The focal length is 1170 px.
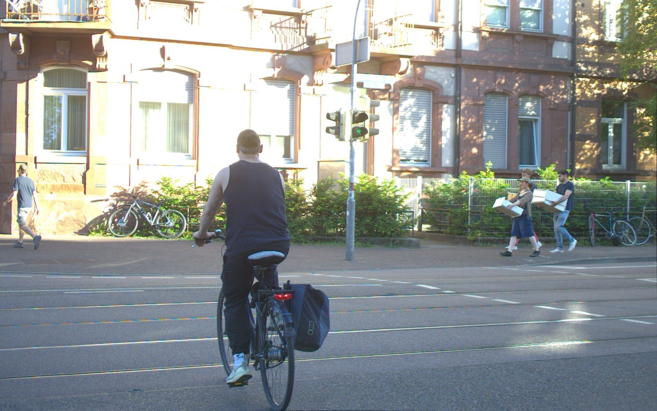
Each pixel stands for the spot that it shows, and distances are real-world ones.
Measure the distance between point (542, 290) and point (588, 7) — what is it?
59.2ft

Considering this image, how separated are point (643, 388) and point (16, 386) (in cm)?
447

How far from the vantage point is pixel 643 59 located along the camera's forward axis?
105 feet

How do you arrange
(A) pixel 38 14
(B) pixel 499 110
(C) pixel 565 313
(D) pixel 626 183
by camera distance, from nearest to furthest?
(C) pixel 565 313 < (A) pixel 38 14 < (B) pixel 499 110 < (D) pixel 626 183

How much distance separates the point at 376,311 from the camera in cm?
1352

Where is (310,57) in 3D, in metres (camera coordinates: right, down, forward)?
(-0.37, -3.50, 28.76)

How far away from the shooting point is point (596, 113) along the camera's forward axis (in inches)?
1307

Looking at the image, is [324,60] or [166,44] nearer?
[166,44]

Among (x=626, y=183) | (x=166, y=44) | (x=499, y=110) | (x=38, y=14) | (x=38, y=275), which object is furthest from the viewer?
(x=626, y=183)

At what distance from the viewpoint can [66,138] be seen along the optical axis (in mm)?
26846

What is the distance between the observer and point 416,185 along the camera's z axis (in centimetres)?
2604

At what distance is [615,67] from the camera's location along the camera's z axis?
33477mm

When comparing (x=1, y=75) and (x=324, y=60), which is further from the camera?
(x=324, y=60)

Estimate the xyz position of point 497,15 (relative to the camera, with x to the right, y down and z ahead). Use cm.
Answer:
(455, -491, 3127)

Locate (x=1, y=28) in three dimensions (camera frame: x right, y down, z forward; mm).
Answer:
(-7342, -3879, 26497)

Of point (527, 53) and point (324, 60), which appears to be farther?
point (527, 53)

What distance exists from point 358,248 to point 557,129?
11.8 metres

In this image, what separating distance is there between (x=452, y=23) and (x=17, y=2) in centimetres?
1114

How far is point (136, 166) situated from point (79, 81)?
2.35 m

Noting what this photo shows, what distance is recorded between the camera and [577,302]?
15.2 meters

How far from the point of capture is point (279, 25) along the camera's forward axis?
1117 inches

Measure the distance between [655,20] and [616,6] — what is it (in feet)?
6.64

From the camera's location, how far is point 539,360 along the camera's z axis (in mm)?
9784
